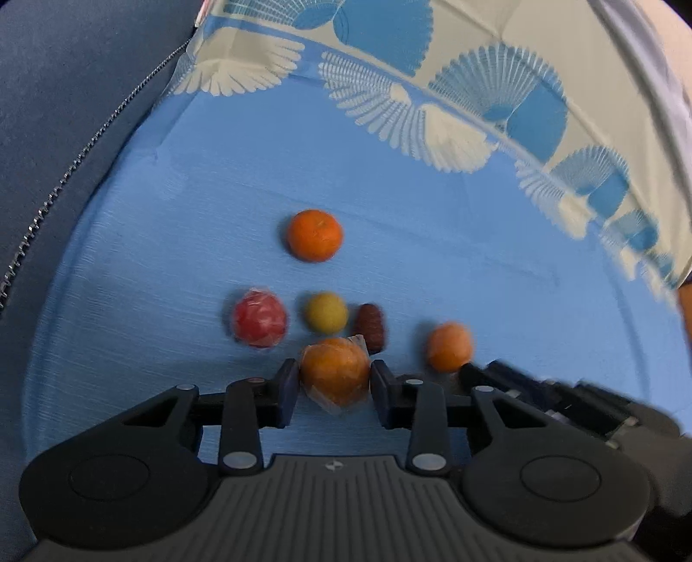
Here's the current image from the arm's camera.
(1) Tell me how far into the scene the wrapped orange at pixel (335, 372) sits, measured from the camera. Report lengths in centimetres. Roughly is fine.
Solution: 14 centimetres
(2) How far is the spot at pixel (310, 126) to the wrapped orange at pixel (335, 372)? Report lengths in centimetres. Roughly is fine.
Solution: 26 centimetres
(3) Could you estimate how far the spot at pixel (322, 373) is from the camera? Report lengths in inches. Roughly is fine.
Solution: 5 inches
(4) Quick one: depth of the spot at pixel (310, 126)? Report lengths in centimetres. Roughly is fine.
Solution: 30 centimetres
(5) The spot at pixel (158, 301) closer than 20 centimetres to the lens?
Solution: yes
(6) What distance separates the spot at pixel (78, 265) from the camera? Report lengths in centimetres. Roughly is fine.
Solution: 15 centimetres
